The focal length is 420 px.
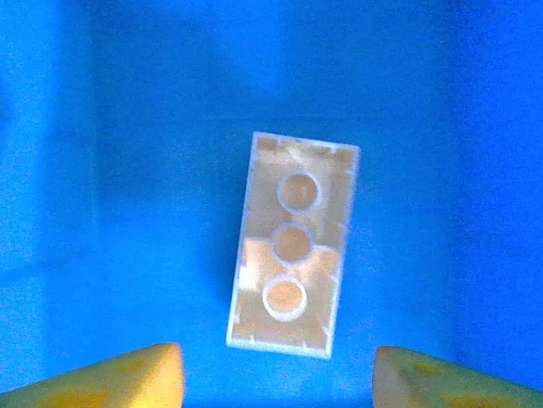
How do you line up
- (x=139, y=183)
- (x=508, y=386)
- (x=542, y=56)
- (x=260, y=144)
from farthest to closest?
(x=139, y=183) > (x=260, y=144) > (x=542, y=56) > (x=508, y=386)

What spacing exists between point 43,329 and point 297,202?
8.0 cm

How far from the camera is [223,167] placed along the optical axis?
0.481 feet

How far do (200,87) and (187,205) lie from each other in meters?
0.04

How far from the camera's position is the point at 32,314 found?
10.9 cm

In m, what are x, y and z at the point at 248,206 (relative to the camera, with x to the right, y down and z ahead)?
(-0.007, 0.001, 0.125)

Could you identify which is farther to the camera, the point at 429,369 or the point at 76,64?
the point at 76,64

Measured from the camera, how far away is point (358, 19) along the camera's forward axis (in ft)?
0.47

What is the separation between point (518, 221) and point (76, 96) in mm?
137

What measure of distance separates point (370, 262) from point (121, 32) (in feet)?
0.38

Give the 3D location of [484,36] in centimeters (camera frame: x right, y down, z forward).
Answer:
(6.5, -5.1, 12.6)

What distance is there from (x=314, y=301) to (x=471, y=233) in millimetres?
57

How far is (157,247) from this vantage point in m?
0.15

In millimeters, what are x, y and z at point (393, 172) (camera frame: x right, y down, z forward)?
(43, -11, 147)

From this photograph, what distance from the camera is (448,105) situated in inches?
5.75

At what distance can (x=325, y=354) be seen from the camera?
0.409 ft

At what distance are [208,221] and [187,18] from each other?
0.228 ft

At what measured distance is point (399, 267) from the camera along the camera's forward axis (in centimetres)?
14.8

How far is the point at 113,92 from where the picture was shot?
14.3cm

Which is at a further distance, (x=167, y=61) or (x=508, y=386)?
(x=167, y=61)

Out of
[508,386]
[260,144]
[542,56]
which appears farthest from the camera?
[260,144]

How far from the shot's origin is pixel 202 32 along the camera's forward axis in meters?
0.14
